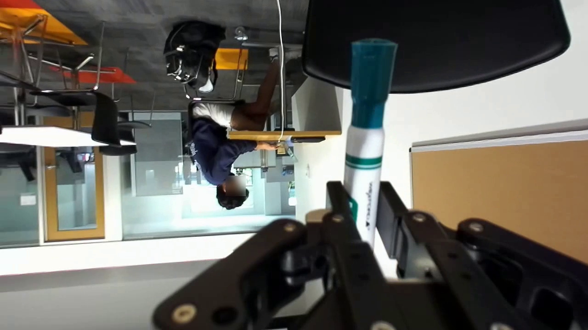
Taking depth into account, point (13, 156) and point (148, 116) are 1.89 m apart.
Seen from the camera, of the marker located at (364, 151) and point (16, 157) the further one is point (16, 157).
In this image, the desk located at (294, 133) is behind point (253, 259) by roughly 2.16 m.
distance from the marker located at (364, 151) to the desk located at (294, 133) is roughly 2.13 m
